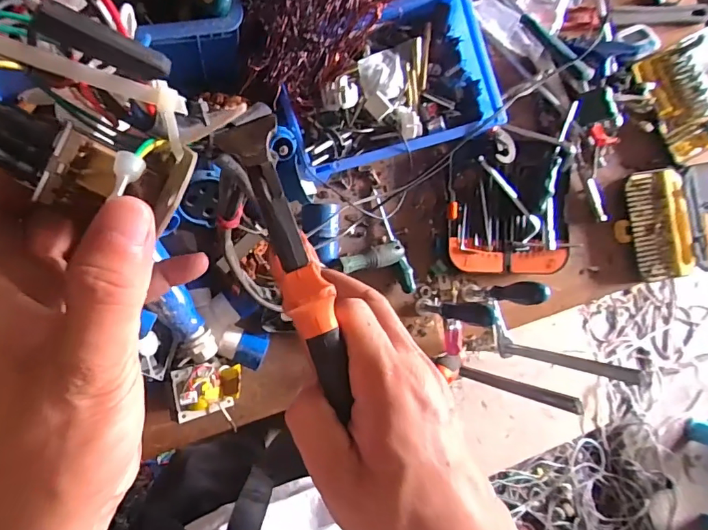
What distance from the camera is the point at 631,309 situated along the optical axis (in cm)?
180.8

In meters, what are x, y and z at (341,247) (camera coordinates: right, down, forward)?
(-0.022, -0.028, 0.761)

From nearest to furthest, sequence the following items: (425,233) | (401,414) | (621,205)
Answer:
1. (401,414)
2. (425,233)
3. (621,205)

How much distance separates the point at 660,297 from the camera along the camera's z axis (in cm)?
184.4

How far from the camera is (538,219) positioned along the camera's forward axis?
810 millimetres

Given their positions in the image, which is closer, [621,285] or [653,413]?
[621,285]

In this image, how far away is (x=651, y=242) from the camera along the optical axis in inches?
34.84

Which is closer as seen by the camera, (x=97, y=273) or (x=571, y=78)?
(x=97, y=273)

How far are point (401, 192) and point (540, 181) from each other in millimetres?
239

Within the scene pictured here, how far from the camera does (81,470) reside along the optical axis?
13.1 centimetres

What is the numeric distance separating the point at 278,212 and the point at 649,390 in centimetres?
197.9

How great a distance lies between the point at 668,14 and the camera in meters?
0.898

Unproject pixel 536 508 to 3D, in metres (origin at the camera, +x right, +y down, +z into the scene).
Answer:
(0.628, 0.851, 1.679)

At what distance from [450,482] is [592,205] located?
793 mm

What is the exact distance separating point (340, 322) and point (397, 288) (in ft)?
1.861

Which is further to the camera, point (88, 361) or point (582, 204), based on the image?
point (582, 204)

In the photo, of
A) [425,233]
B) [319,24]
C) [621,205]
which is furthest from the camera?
[621,205]

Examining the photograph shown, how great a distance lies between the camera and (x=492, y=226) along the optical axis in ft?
2.627

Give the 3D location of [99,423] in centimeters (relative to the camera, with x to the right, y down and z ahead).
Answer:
(-7.7, 4.8, 13.3)

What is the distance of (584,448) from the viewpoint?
1.732m

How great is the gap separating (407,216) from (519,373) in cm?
98.8

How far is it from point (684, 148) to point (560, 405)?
62.9 cm

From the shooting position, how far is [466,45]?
2.419 feet
